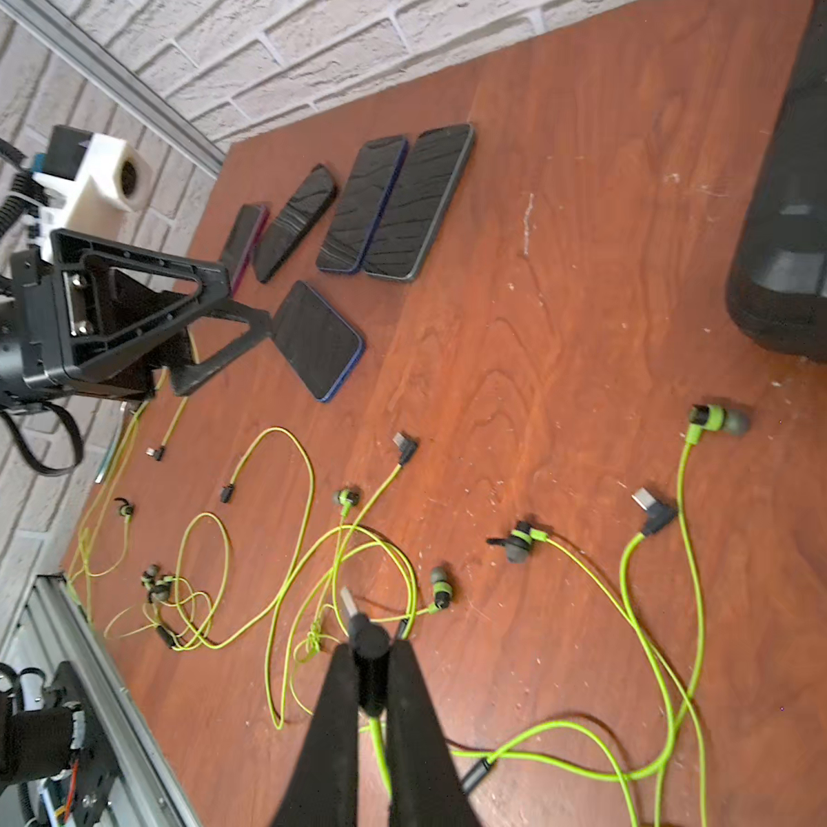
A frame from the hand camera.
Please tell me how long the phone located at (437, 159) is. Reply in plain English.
At its longest, the phone located at (437, 159) measures roughly 14.9 cm.
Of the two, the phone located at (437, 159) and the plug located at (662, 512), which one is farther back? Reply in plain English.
Between the phone located at (437, 159) and the plug located at (662, 512), the one lying at greater depth is the phone.
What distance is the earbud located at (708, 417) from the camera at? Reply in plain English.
The earbud located at (708, 417) is at a depth of 23.5 cm.
